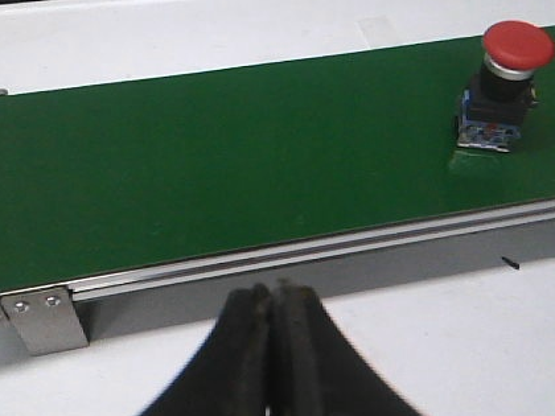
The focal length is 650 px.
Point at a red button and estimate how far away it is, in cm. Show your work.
Location: (517, 45)
Endpoints: (484, 45), (554, 45)
Span in the image = 554 - 484 = 70 px
True span: about 3.6 cm
Distance = focal length * true span / span in the image = 650 * 3.6 / 70 = 33.4 cm
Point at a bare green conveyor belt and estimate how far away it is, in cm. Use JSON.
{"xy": [15, 192], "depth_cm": 37.5}
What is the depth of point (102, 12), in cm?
59.2
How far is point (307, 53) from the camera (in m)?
0.57
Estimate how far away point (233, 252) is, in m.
0.35
